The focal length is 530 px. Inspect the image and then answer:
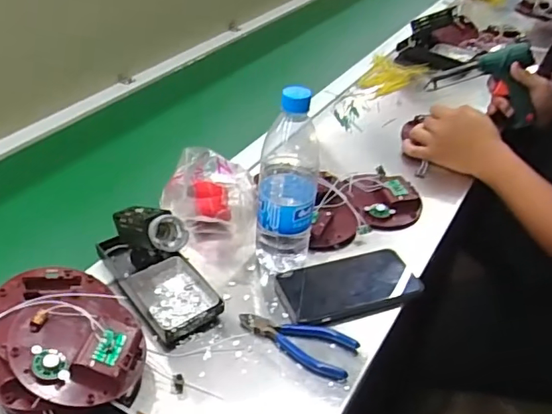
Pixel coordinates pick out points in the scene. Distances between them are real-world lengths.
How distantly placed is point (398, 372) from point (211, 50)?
2.768ft

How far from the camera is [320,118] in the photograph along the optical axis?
969 mm

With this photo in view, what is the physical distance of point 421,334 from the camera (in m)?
1.135

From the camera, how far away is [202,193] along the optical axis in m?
0.726

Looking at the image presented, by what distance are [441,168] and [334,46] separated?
64.3cm

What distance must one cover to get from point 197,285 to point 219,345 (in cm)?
8.0

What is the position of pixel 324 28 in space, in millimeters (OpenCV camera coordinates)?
(126, -473, 1422)

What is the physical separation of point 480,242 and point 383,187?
0.890 feet

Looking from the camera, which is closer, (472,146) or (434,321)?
(472,146)

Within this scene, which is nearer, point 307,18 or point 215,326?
point 215,326

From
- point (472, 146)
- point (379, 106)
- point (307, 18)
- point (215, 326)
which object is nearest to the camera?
point (215, 326)

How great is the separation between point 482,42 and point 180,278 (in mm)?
967

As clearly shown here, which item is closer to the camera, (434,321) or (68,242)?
(68,242)

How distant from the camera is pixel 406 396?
3.922 ft

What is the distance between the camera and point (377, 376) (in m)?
1.235

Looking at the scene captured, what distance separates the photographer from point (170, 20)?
45.96 inches

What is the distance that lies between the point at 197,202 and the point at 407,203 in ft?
0.957

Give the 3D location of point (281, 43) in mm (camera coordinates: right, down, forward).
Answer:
(13, -408, 1333)

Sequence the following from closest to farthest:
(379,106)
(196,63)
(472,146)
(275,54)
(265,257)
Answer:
(265,257) < (472,146) < (379,106) < (196,63) < (275,54)

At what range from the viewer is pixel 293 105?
53.7 centimetres

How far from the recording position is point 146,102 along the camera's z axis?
1016mm

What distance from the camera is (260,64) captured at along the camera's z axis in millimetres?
1269

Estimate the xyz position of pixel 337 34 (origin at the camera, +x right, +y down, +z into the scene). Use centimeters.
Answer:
(16.0, -45.2, 140.7)
